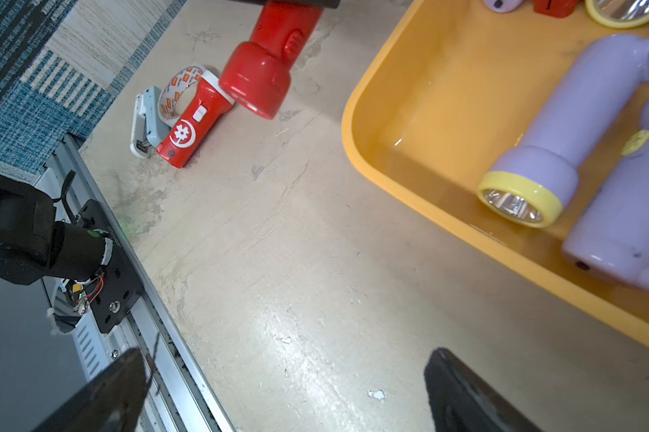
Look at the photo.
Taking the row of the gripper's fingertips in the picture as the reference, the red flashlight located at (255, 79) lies above it.
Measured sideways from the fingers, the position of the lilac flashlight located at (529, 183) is 150 millimetres right.
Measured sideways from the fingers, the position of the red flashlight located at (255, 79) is 22 millimetres left.
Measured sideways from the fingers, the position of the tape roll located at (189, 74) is 142 millimetres left.
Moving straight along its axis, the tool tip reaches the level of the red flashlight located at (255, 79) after 141 millimetres.
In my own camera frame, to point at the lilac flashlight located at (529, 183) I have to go up.
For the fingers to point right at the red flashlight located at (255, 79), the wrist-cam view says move up.
